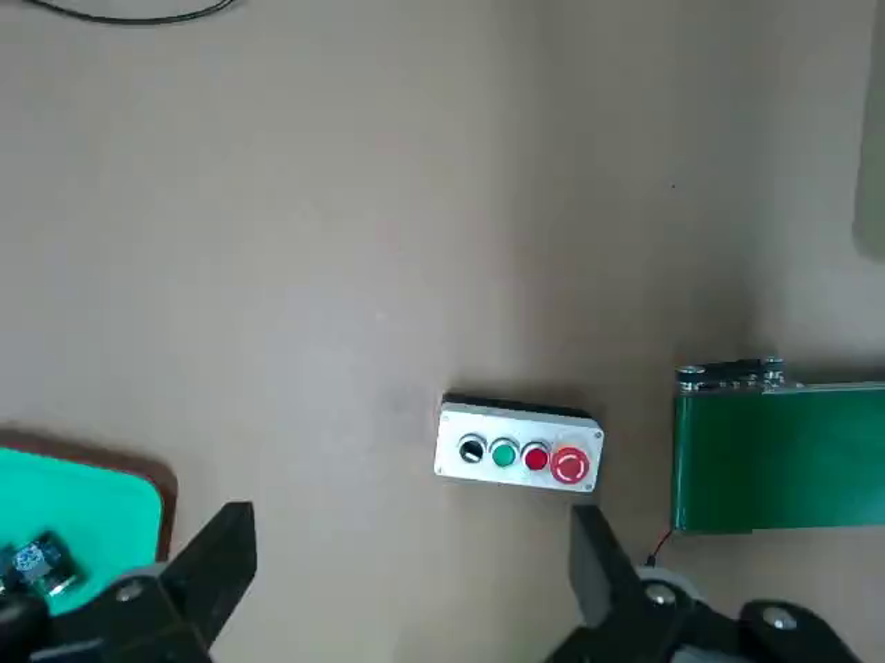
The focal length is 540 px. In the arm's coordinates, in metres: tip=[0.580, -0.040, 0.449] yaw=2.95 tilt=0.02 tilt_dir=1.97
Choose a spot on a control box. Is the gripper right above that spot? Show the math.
Control box: at (490, 441)
Going straight down, the gripper lands at: (439, 326)
Gap right in the picture ≈ 0.053 m
Gap up in the picture ≈ -0.112 m
Picture right, in the arm's axes = (cos(yaw), sin(yaw)) = (cos(2.95), sin(2.95)) = (-0.982, 0.190)
Picture up, in the arm's axes = (-sin(yaw), cos(yaw)) = (-0.190, -0.982)
Move = gap right · picture right + gap up · picture up = 0.053 · (-0.982, 0.190) + (-0.112) · (-0.190, -0.982) = (-0.031, 0.120) m
Goal = tip + move = (0.580, -0.040) + (-0.031, 0.120) = (0.549, 0.080) m
Length of the move = √((-0.031)² + 0.120²) = 0.124 m
Lined up (within 0.02 m)? 0.124 ≥ 0.02, so no
